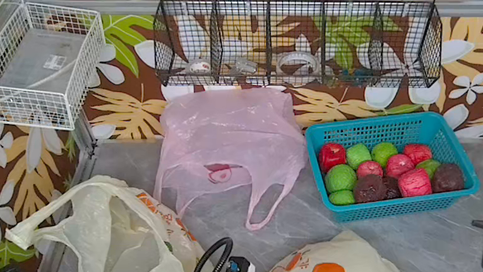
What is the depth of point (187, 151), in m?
1.089
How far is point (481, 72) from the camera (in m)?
1.105
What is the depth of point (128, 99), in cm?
115.5
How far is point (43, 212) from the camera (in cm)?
80.0
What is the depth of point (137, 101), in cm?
117.2
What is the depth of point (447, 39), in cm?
103.0
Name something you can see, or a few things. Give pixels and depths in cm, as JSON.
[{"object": "green apple toy", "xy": [382, 152], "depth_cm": 113.3}, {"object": "dark purple fruit toy", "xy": [371, 187], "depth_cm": 99.3}, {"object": "green bumpy fruit toy", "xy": [358, 154], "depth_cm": 111.9}, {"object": "red apple", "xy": [330, 154], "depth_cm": 111.2}, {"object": "pink red fruit toy", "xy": [369, 167], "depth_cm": 108.9}, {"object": "pink plastic bag", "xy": [262, 132], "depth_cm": 109.6}]
